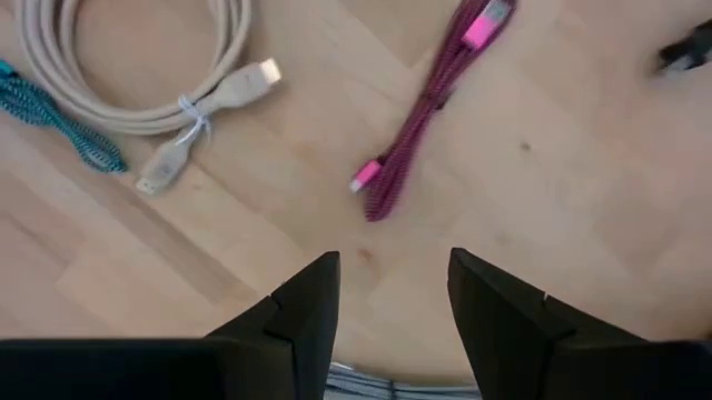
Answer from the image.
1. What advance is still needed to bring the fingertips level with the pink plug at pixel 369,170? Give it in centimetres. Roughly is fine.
13
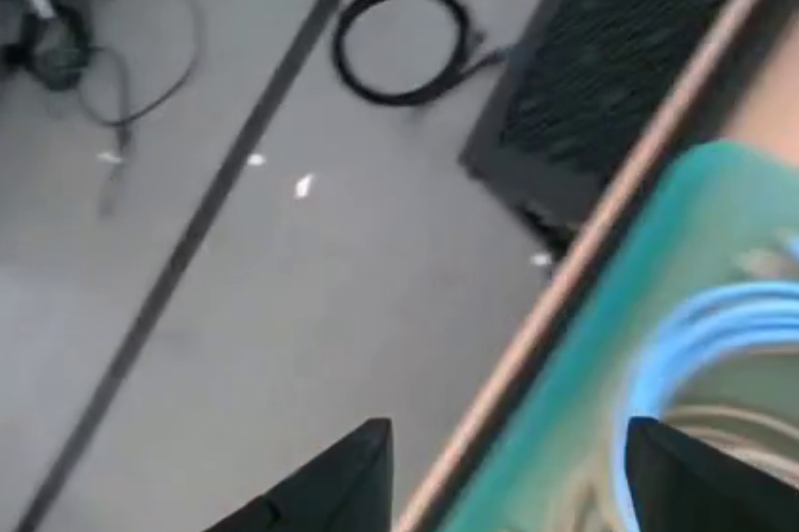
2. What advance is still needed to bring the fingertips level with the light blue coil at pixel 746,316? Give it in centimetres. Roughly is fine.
14
